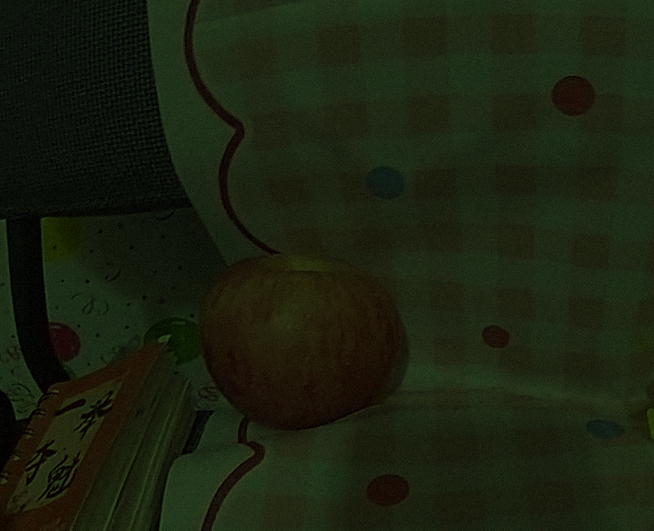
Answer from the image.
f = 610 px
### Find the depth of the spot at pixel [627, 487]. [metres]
0.171 metres.

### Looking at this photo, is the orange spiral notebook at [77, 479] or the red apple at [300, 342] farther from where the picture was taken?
The red apple.

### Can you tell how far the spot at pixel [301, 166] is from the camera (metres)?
0.240 metres.

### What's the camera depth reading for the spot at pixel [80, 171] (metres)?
0.253 metres.

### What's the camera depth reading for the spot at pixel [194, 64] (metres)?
0.226 metres.

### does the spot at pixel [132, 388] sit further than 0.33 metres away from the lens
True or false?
False.

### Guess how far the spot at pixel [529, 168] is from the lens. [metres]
0.218 metres.

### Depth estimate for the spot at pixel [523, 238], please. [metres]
0.235 metres.

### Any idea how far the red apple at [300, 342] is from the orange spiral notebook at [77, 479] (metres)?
0.093 metres.

